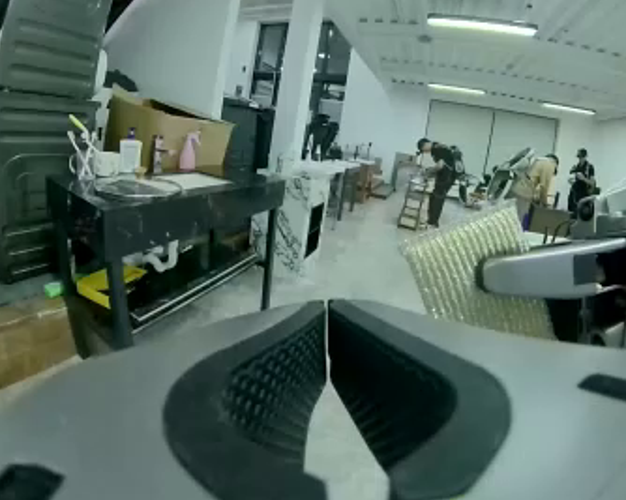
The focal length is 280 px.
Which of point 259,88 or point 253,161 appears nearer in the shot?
point 253,161

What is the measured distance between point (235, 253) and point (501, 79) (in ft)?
17.145

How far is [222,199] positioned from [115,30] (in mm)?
2640

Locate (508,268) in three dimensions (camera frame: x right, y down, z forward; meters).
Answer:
(0.124, 0.018, 0.165)

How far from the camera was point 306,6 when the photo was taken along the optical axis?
2009 millimetres

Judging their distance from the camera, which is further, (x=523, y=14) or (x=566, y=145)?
(x=566, y=145)

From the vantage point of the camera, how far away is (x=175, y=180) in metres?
1.162

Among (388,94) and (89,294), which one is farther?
(388,94)

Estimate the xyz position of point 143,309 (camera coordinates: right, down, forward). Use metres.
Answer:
(-0.667, 0.268, 1.073)

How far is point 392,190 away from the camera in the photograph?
16.978ft

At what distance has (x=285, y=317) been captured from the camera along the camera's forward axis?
103 millimetres

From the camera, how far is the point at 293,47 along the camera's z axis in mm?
2179

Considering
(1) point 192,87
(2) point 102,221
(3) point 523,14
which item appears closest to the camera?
(2) point 102,221

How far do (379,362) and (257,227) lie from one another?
6.998 feet

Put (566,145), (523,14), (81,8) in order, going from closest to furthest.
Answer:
(81,8), (523,14), (566,145)

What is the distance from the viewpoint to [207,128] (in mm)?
1449

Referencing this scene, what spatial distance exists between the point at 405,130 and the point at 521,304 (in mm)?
5349

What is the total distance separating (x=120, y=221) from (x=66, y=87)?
84.9cm

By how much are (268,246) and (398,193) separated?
4303 mm

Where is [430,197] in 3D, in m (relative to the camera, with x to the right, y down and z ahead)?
(1.709, -0.705, 3.894)

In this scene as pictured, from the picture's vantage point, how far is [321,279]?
93.66 inches

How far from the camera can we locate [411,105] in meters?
4.580

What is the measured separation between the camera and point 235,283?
2.082 meters
